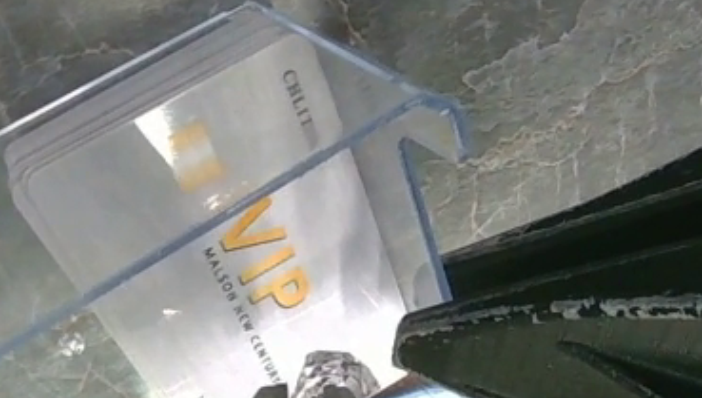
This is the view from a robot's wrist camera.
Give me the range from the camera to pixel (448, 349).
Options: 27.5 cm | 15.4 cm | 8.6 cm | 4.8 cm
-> 15.4 cm
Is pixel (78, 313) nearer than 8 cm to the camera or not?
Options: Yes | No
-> No
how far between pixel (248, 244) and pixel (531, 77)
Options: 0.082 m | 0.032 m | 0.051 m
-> 0.082 m
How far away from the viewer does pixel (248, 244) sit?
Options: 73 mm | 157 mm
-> 157 mm
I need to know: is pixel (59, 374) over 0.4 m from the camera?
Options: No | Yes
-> No
